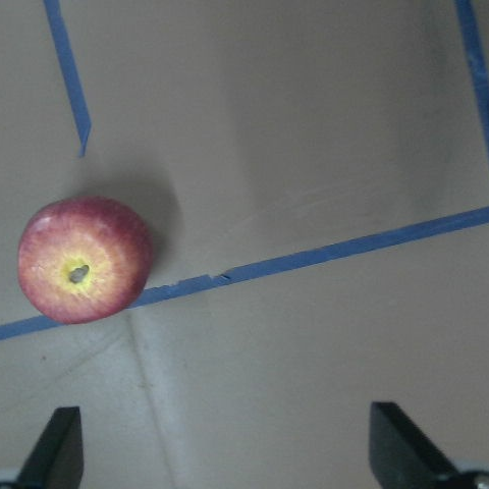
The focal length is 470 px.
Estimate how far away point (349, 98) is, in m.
0.289
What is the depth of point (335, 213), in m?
0.298
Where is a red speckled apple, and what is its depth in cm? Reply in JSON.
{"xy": [85, 249], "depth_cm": 25.0}
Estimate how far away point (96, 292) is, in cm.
25.3
